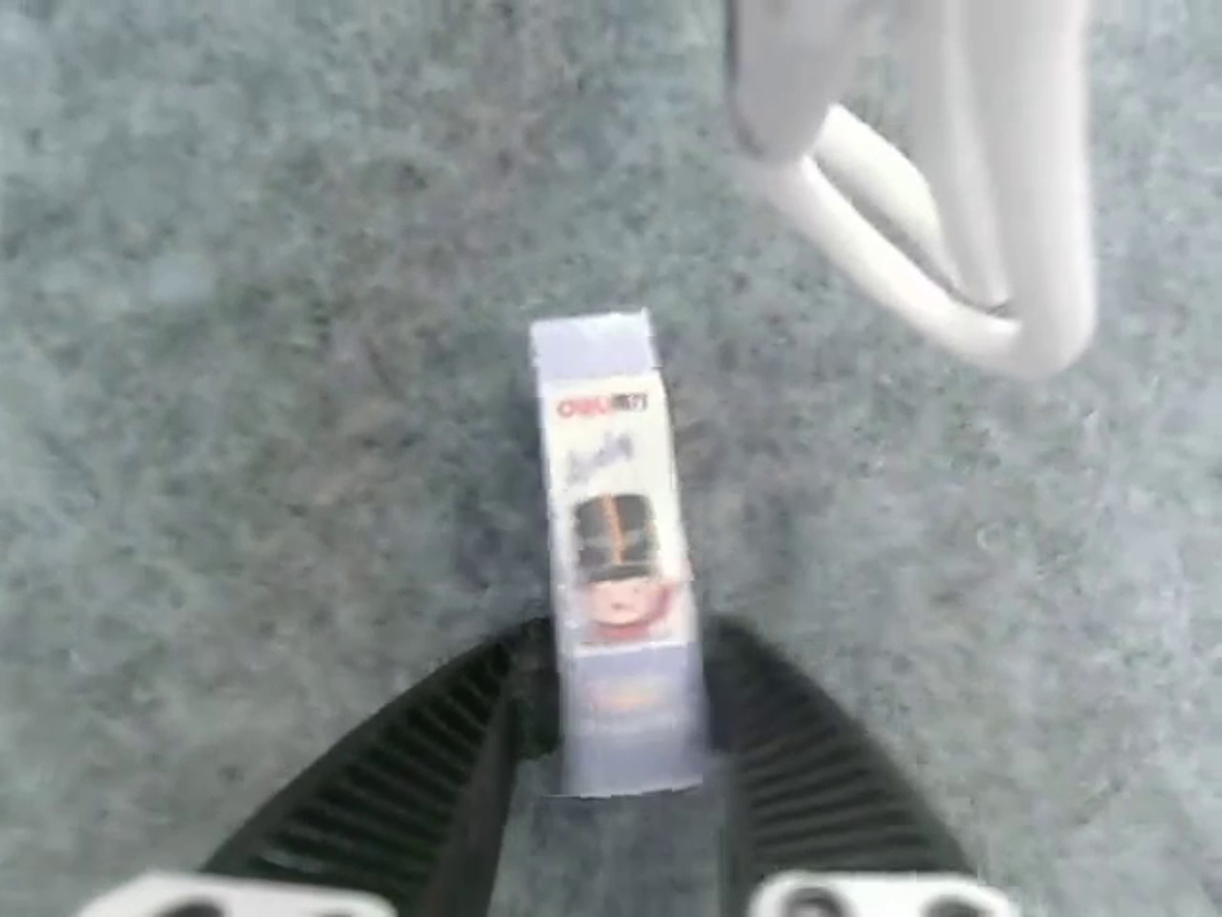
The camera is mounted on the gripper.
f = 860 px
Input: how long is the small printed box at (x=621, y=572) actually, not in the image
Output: 66 millimetres.
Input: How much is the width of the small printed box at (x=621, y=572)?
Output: 18 millimetres.
